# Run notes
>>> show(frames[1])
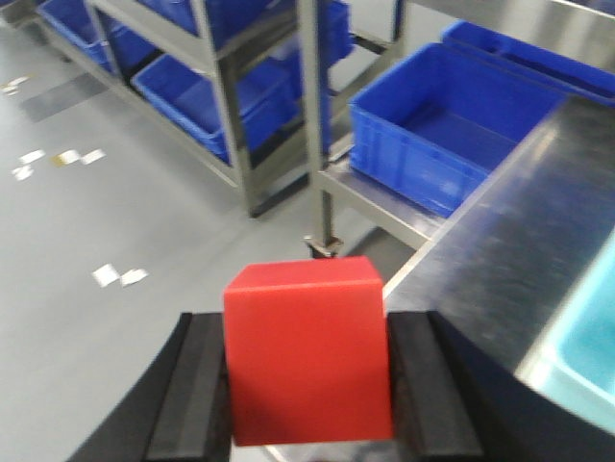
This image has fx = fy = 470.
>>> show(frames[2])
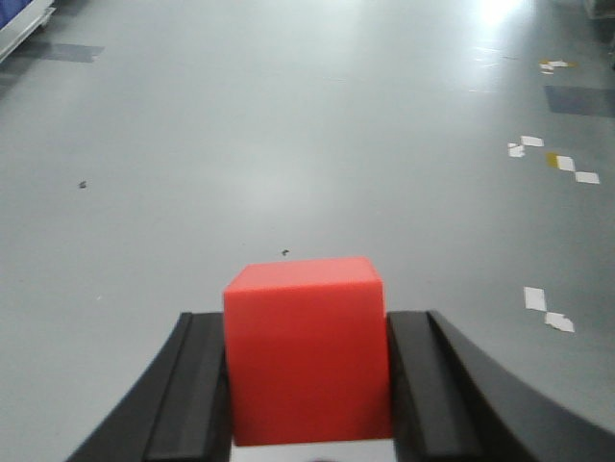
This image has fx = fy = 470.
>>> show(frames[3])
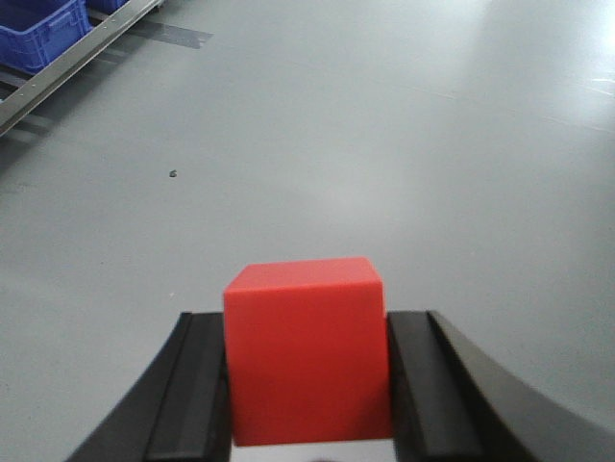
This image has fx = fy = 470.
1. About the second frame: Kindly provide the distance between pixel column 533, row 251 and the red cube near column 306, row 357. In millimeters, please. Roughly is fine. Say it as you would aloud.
One thousand three hundred ninety millimetres
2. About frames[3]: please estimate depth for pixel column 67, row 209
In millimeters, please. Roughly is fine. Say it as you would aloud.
One thousand five hundred twenty-three millimetres
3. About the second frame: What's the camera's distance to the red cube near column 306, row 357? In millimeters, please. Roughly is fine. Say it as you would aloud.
One hundred millimetres
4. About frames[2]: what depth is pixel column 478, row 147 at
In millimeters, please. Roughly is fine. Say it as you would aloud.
One thousand six hundred thirty-five millimetres
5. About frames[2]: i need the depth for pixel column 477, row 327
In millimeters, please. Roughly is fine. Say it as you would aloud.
One thousand one hundred ninety millimetres
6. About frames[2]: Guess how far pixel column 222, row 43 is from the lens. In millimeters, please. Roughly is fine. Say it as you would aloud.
Two thousand two hundred eight millimetres
